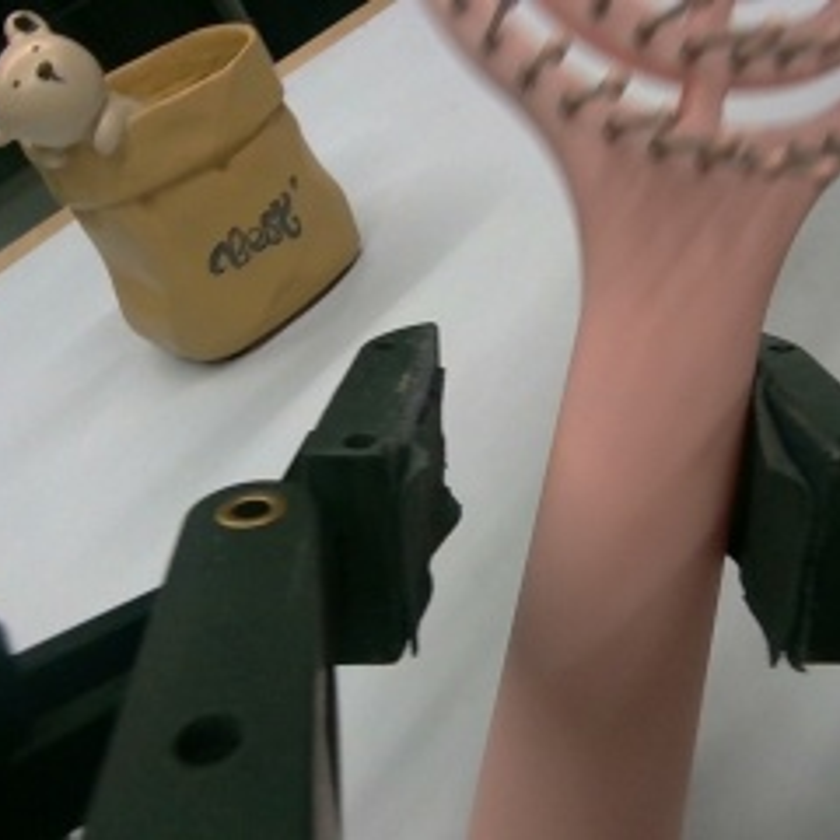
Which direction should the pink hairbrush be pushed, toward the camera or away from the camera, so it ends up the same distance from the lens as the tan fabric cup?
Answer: Away from the camera
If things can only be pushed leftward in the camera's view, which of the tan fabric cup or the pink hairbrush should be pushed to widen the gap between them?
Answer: The tan fabric cup
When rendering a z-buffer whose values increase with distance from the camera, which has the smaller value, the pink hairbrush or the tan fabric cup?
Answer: The pink hairbrush
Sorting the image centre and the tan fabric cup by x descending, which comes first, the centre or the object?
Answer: The centre
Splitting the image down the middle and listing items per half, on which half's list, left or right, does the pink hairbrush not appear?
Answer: Left
